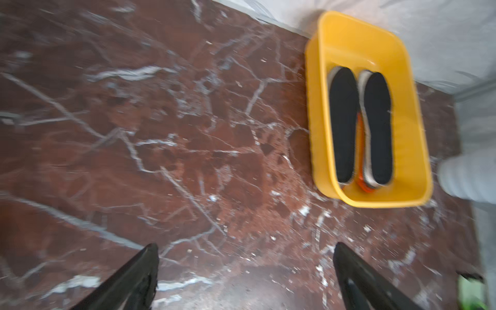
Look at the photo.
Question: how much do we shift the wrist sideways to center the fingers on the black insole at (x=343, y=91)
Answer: 202 millimetres to the right

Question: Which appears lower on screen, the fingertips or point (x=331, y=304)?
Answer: point (x=331, y=304)

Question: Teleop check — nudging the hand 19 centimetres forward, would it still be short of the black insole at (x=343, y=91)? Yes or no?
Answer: yes

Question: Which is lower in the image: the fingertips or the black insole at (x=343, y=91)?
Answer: the fingertips

